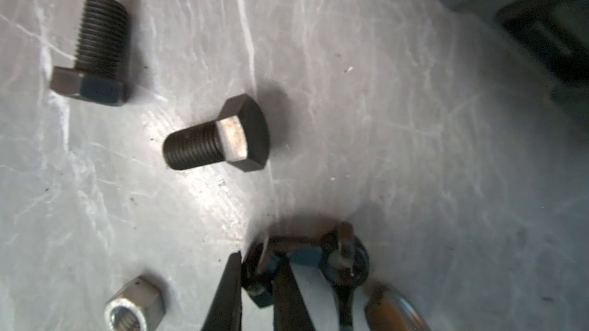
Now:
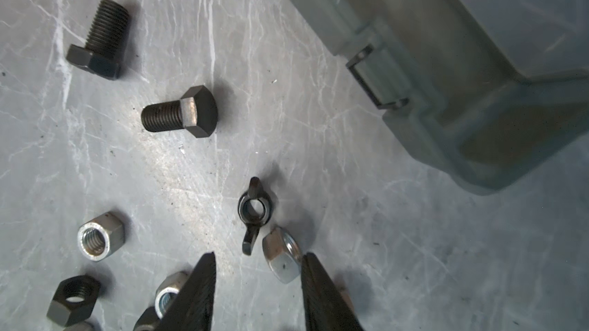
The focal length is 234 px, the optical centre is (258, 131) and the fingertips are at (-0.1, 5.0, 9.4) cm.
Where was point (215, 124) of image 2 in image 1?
[268, 147]
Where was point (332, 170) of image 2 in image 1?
[459, 192]
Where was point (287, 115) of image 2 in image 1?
[375, 118]
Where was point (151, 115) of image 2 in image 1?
[176, 147]
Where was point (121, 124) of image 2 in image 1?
[138, 161]
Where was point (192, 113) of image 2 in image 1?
[239, 140]
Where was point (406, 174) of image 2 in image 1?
out of view
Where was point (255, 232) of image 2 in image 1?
[349, 298]
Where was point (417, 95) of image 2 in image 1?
out of view
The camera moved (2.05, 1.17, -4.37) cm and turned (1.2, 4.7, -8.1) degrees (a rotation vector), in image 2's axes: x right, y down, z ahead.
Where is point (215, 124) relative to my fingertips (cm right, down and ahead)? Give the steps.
Same point in image 1: (268, 147)
Lens distortion: small
Without the rotation = (268, 147) rotated by (-1.2, -4.7, 8.1) degrees = (246, 152)
Shift in x = 246 - 215 = 31 px
Pixels from centre = 246 - 258 = -12 px
Depth = (focal length * move right - pixels from centre * move ahead) / shift = (234 * 2.05 - (-12) * (-4.37)) / 31 = (479.7 - 52.44) / 31 = 427.26 / 31 = 13.8 cm
Right of the camera = (x - centre x) * depth / focal length = (215 - 258) * 13.8 / 234 = -2.5 cm
Down from the camera = (y - centre y) * depth / focal length = (124 - 131) * 13.8 / 234 = -0.4 cm
Offset = (right, down, depth) - fingertips = (-2.5, -0.4, 13.8) - (-0.1, 5.0, 9.4) = (-2.4, -5.4, 4.4) cm
Between the fingers? no
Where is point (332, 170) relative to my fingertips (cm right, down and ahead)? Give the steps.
Same point in image 1: (459, 192)
Lens distortion: small
Without the rotation = (459, 192) rotated by (-1.2, -4.7, 8.1) degrees = (419, 218)
Shift in x = 419 - 332 = 87 px
Pixels from centre = 419 - 258 = 161 px
Depth = (focal length * move right - pixels from centre * move ahead) / shift = (234 * 2.05 - 161 * (-4.37)) / 87 = (479.7 - (-703.57)) / 87 = 1183.27 / 87 = 13.6 cm
Right of the camera: about 4.3 cm
Down from the camera: about 2.1 cm
Offset = (right, down, depth) - fingertips = (4.3, 2.1, 13.6) - (-0.1, 5.0, 9.4) = (4.4, -2.9, 4.2) cm
Between the fingers? no
